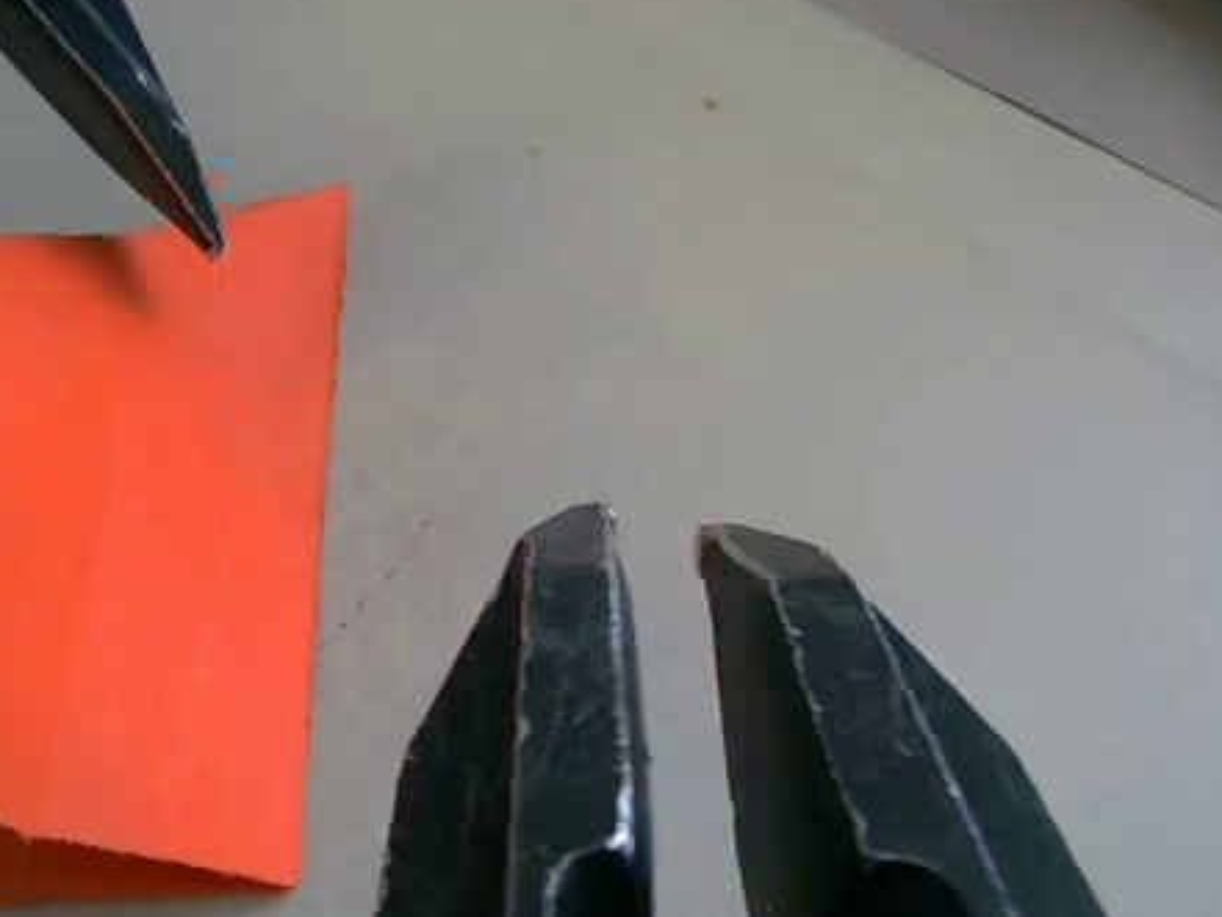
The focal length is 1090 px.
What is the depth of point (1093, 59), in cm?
28.9
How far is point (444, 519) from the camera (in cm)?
18.4
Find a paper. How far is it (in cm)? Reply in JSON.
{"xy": [15, 644], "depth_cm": 12.9}
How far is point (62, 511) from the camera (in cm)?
14.6
